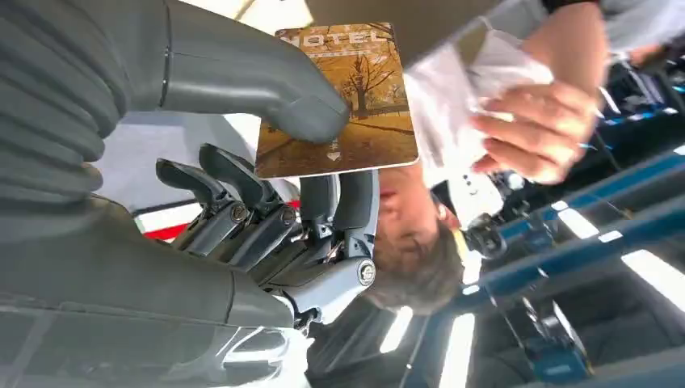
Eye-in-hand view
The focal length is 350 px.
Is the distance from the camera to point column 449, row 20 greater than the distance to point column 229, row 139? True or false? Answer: false
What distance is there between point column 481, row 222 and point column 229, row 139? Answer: About 1.52 metres, straight-line.
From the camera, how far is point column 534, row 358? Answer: It's roughly 2.10 metres from the lens.
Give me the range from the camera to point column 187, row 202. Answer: Point column 187, row 202 sits about 3.84 metres away.
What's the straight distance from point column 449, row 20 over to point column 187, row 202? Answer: approx 3.99 metres
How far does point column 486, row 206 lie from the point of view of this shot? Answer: The camera is 2.03 metres from point column 486, row 206.
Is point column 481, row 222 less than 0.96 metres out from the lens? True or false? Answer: false
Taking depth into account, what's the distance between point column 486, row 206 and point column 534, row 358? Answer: It comes to 0.98 metres.
